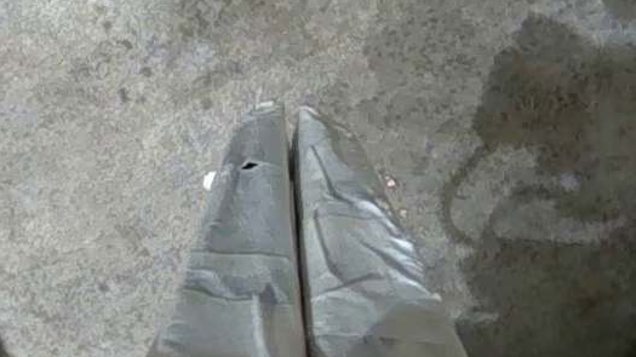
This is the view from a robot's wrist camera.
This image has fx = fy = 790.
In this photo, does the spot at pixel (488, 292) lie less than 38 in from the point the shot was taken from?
Yes

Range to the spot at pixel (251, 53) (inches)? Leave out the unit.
19.1

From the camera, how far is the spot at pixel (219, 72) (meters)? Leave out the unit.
0.486

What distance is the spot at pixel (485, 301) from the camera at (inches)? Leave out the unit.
21.3

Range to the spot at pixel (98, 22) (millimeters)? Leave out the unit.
472

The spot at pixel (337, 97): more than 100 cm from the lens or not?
No

